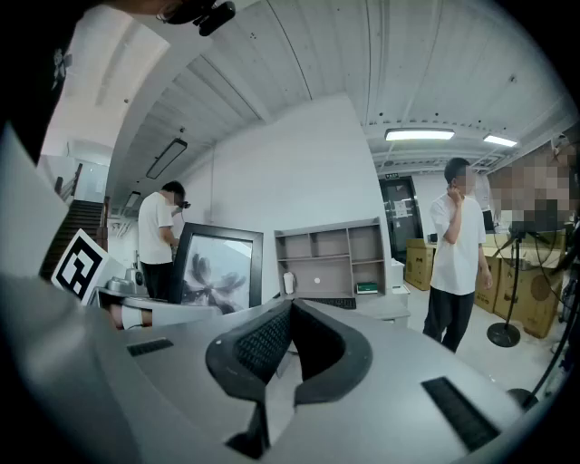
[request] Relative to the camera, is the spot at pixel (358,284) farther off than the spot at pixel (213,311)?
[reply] yes
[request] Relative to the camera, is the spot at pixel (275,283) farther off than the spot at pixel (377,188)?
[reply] yes
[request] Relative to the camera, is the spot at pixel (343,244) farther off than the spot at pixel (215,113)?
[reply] no
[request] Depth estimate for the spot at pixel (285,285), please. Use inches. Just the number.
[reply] 48.1
